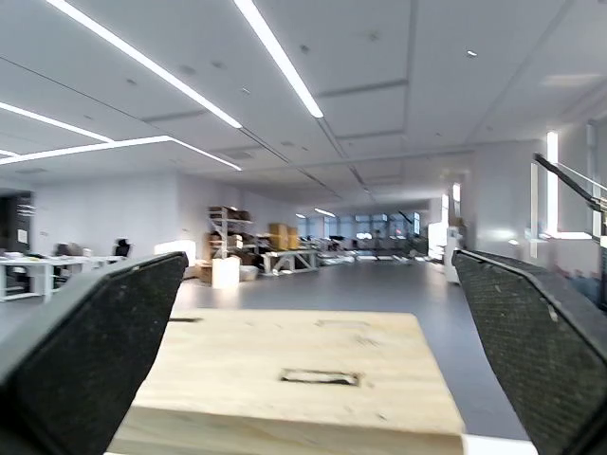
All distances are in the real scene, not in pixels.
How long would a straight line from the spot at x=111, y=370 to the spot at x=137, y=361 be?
0.008 m
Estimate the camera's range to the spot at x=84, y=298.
Estimated at 0.060 m.
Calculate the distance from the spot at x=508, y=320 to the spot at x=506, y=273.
Straight line: 0.011 m.
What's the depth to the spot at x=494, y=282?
I'd say 0.074 m.
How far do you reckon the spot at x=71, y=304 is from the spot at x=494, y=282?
About 0.096 m apart.
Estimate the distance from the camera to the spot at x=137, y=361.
0.069 m.
